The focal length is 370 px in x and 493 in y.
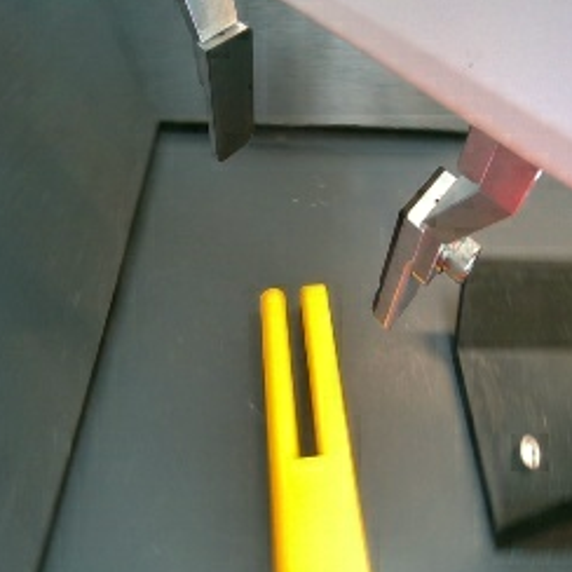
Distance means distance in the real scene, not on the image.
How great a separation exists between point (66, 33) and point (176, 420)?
20.7 centimetres

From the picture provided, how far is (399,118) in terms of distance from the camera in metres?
0.294

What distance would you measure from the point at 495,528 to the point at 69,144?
0.925 feet

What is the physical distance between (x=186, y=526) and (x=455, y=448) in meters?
0.140

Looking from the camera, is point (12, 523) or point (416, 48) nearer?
point (416, 48)

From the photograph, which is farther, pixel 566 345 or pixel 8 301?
pixel 566 345

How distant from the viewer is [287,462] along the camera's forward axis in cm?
17.3

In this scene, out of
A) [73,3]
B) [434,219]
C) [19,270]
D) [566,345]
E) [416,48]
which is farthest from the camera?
[73,3]

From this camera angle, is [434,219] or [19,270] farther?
[19,270]

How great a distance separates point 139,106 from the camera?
0.278 metres

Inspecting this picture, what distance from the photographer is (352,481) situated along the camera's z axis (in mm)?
171

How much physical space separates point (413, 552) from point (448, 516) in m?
0.023

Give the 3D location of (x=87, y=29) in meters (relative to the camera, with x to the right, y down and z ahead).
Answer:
(-0.141, -0.138, 0.257)

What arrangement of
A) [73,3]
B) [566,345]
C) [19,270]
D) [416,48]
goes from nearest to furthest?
[416,48] < [19,270] < [566,345] < [73,3]

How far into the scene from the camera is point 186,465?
0.607 ft

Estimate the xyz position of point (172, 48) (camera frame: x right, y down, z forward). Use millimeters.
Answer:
(-89, -140, 284)

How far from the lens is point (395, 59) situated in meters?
0.073

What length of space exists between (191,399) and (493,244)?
0.711 ft

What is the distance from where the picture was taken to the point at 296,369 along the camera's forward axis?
211 mm

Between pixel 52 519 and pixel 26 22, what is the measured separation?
0.216 metres

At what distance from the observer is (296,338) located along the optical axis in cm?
22.0

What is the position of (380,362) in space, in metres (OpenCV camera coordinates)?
(0.055, 0.033, 0.215)

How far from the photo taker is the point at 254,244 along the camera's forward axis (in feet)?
0.820
